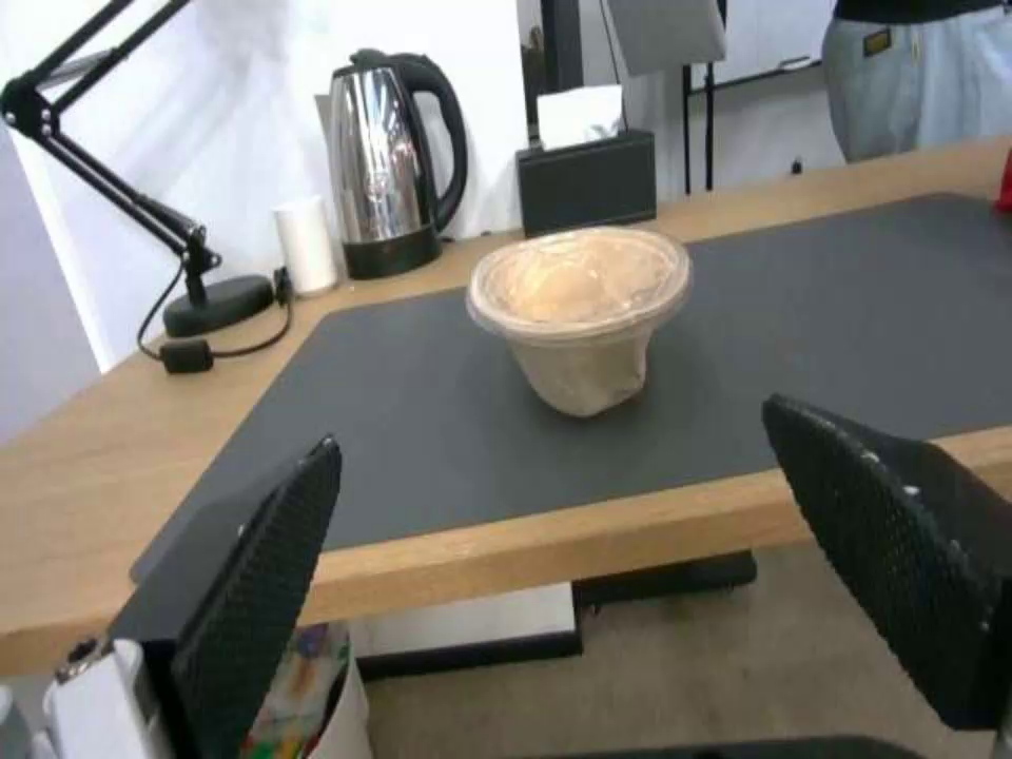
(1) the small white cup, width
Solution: 2.5 inches wide.
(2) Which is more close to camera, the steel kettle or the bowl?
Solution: The bowl is in front.
